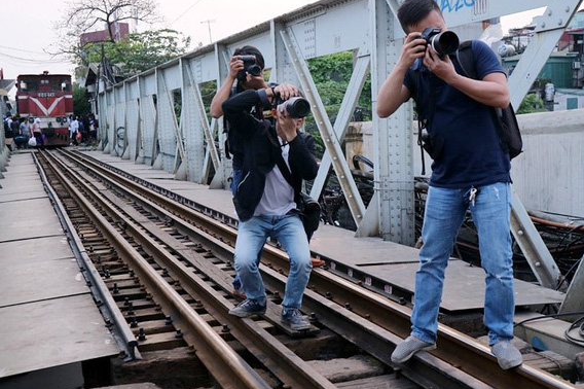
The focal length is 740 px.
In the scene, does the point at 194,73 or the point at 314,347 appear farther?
the point at 194,73

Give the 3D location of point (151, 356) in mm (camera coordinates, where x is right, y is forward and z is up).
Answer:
(-921, 4868, -1062)

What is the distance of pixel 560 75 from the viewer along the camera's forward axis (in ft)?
82.0

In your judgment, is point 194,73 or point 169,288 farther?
point 194,73

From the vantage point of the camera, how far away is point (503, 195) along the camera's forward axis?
387 centimetres

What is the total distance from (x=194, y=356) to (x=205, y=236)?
15.3 ft

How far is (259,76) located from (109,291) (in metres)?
2.76

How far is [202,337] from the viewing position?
5.14m

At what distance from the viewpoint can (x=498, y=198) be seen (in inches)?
151

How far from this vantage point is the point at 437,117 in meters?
3.99

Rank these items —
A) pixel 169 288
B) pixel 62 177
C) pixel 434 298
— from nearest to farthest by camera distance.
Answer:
pixel 434 298 < pixel 169 288 < pixel 62 177

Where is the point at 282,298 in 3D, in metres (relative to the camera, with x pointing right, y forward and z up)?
(-0.08, 6.45, -0.91)

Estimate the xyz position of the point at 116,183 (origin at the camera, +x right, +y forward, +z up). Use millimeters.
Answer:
(-4356, 18497, 268)

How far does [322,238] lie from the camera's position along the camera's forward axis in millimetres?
9319

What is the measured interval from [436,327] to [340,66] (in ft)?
70.9

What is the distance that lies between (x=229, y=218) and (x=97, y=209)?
3779 mm

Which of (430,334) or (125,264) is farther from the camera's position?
(125,264)

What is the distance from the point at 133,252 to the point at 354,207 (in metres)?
2.83

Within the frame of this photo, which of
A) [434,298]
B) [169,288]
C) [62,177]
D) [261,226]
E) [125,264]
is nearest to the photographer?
[434,298]

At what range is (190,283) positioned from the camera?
707 cm

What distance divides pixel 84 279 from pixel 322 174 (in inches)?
148

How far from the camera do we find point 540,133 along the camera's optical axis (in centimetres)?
959

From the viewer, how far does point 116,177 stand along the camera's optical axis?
20.4 meters
